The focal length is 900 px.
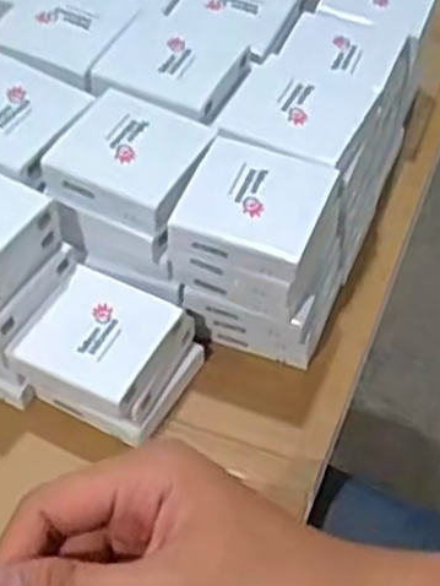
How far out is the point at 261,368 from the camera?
0.645 metres

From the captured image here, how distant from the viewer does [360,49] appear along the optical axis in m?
0.691

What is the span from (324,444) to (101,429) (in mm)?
152

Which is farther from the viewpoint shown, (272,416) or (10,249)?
(272,416)

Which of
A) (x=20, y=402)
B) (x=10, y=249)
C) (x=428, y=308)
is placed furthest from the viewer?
(x=428, y=308)

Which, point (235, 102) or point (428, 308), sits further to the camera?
point (428, 308)

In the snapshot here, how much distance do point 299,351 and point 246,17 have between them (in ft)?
0.852

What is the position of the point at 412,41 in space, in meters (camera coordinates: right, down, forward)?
(0.148, -0.191, 0.711)

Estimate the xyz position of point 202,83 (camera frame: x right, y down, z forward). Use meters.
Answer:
(-0.011, -0.142, 0.640)

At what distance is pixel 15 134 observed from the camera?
0.596 meters

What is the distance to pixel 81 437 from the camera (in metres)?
0.603

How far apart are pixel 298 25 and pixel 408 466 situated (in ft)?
2.876

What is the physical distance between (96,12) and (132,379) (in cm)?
28.1

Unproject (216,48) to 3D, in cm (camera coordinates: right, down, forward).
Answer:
(-0.2, -17.4, 67.2)

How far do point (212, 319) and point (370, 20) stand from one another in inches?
10.86

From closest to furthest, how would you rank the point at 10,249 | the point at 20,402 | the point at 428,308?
the point at 10,249, the point at 20,402, the point at 428,308

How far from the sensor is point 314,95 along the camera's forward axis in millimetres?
621

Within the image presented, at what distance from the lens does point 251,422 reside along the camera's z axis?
24.01 inches

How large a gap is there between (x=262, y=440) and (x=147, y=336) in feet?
0.352

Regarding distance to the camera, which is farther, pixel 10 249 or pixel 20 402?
pixel 20 402

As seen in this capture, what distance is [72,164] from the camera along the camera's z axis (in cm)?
58.2

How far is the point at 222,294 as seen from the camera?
59.6 cm

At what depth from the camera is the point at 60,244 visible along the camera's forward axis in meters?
0.595
